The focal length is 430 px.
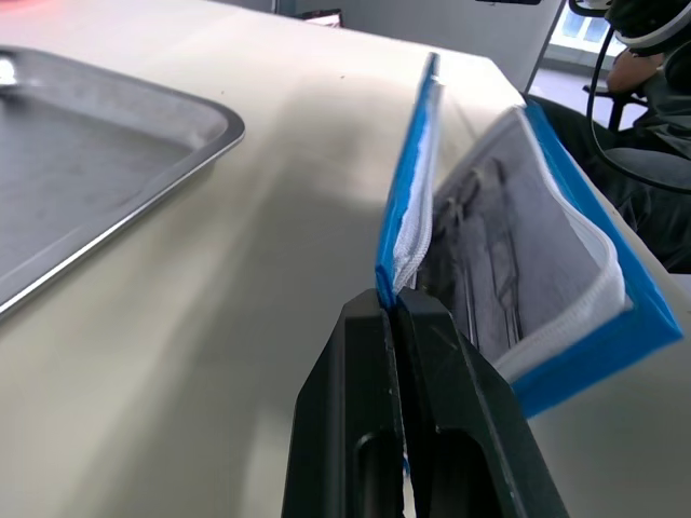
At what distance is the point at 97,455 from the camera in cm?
12.4

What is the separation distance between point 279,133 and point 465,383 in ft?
0.94

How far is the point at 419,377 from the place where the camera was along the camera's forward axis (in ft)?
0.21

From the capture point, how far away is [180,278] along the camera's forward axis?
0.18 metres

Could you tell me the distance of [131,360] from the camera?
149 mm

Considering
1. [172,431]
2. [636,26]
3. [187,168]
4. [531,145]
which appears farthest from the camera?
[636,26]

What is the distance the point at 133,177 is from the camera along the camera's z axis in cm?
24.3

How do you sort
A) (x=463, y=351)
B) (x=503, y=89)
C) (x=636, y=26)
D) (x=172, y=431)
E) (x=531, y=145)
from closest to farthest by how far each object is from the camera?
(x=463, y=351), (x=172, y=431), (x=531, y=145), (x=636, y=26), (x=503, y=89)

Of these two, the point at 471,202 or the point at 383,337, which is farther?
the point at 471,202

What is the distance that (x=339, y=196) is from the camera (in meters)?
0.26

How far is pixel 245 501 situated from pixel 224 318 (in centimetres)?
7.0

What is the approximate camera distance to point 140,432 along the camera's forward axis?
0.429 feet

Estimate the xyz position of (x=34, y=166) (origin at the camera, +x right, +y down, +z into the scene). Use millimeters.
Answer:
(-180, -53, 240)

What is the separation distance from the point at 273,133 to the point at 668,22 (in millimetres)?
286

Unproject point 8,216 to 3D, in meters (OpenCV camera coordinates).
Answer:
(-0.165, -0.020, 0.202)

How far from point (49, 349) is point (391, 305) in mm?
131

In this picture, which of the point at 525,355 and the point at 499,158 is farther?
the point at 499,158

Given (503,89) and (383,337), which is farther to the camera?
(503,89)

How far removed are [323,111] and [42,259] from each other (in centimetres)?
26.4

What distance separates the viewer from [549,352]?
0.10m

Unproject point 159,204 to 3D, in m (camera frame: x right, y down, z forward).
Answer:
(-0.100, -0.029, 0.223)

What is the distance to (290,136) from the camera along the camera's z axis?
0.32 meters

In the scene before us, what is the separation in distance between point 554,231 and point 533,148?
0.169ft
